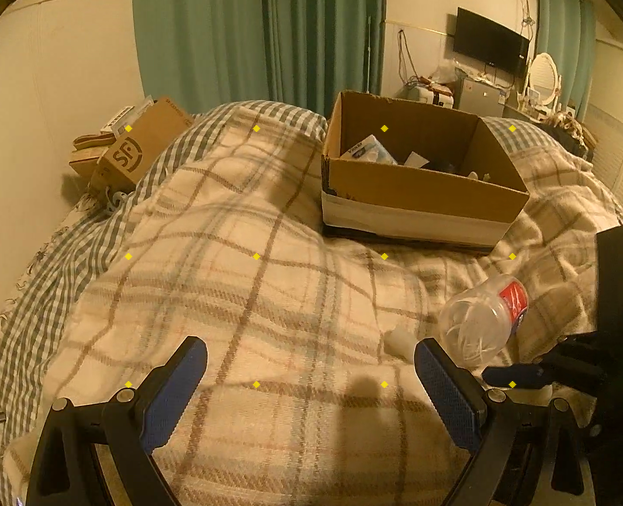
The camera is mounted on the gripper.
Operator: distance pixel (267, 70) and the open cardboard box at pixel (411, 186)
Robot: About 2175 mm, straight-line.
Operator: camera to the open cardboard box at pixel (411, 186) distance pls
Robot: The camera is 222 mm from the open cardboard box at pixel (411, 186).
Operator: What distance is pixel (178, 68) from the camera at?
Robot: 764 mm, roughly.
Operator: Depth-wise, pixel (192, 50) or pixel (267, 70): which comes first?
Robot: Pretty sure it's pixel (192, 50).
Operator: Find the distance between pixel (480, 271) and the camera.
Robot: Approximately 258 mm.
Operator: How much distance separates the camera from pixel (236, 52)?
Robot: Pixel (236, 52) sits about 1180 mm away.
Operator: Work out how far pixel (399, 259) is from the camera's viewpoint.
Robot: 263 mm.
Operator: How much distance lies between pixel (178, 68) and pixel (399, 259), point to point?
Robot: 1079 mm
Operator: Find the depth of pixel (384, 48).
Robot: That's 1605 mm.
